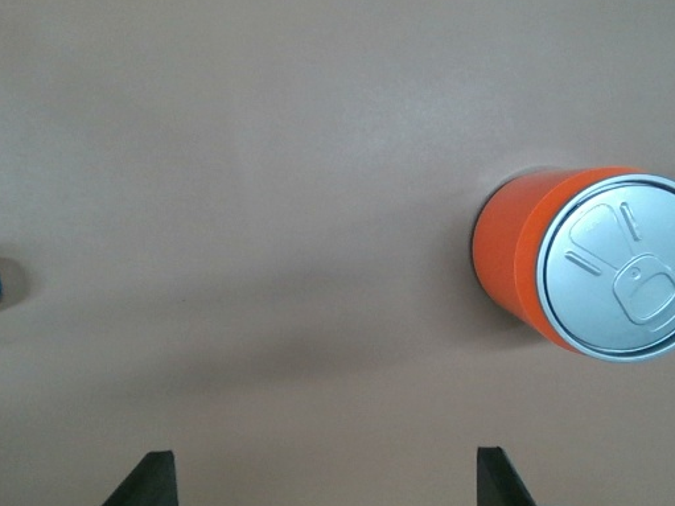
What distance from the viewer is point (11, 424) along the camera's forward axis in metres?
0.662

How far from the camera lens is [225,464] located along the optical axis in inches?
26.10

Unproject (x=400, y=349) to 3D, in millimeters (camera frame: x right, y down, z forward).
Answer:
(80, 122, 640)

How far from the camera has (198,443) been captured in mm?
660

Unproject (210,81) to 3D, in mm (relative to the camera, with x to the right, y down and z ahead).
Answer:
(-147, -200, 607)

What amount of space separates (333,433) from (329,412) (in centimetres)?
2.9

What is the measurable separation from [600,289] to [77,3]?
633 millimetres

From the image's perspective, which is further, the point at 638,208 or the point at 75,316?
the point at 75,316

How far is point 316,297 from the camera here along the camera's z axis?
634 mm

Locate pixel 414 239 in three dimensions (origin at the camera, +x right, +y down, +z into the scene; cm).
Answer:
(9.4, -1.6, 62.3)

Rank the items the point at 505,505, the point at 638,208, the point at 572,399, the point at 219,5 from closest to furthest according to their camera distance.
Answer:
the point at 505,505 < the point at 638,208 < the point at 219,5 < the point at 572,399

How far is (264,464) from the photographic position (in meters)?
0.662

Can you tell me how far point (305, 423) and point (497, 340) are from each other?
0.877 feet

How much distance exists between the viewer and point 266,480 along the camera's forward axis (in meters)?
0.664

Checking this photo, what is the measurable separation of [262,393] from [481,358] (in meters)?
0.283

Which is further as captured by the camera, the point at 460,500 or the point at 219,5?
the point at 460,500

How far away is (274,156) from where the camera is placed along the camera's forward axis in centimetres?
61.6

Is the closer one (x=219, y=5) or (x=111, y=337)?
(x=219, y=5)

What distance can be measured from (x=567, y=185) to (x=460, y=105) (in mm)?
205

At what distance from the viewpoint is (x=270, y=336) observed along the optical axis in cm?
64.1

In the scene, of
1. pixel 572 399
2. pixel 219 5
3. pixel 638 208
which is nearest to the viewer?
pixel 638 208

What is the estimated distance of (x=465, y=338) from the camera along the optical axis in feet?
2.088

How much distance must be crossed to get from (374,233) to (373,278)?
0.055 metres
